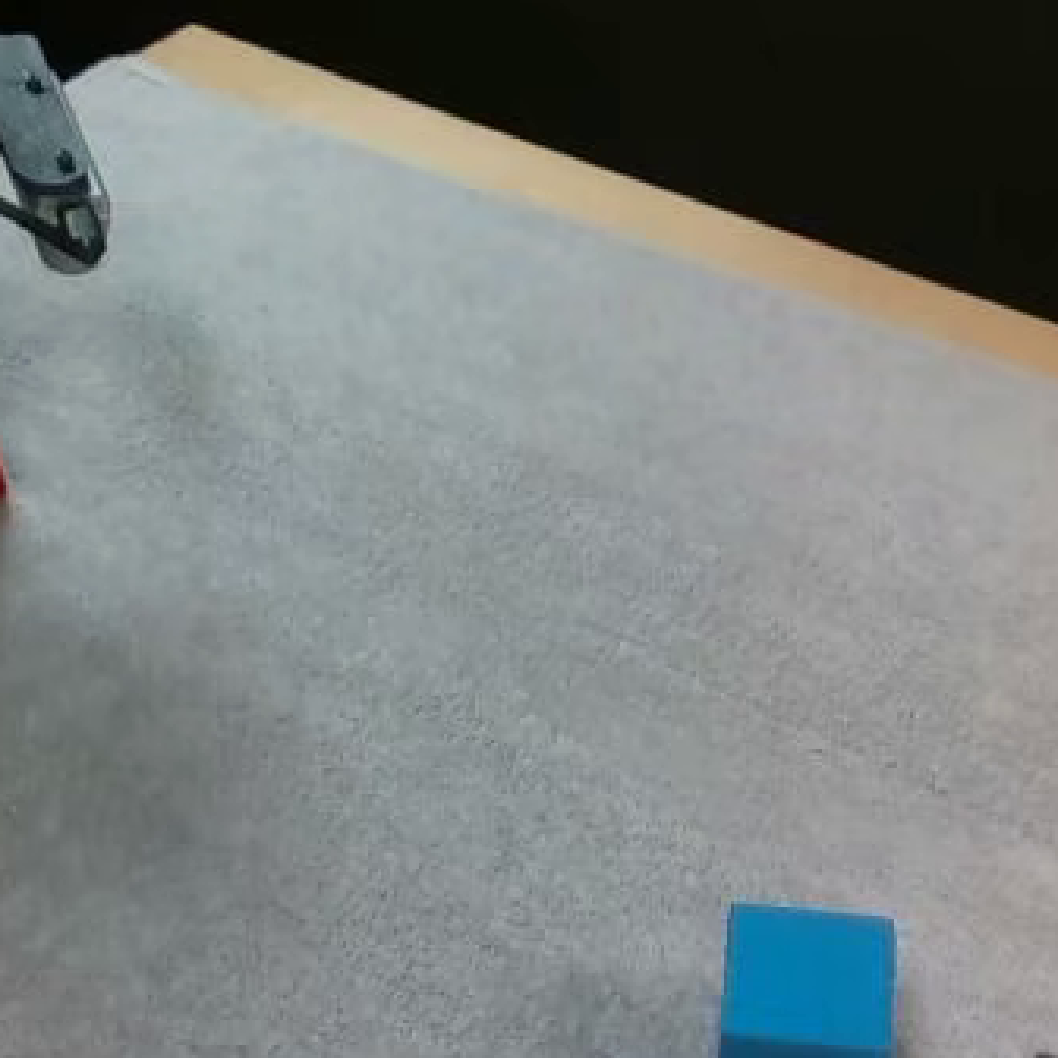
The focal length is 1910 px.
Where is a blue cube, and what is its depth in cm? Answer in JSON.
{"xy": [810, 974], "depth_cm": 46.9}
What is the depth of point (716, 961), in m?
0.519
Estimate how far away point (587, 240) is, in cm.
78.2
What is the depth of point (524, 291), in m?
0.759
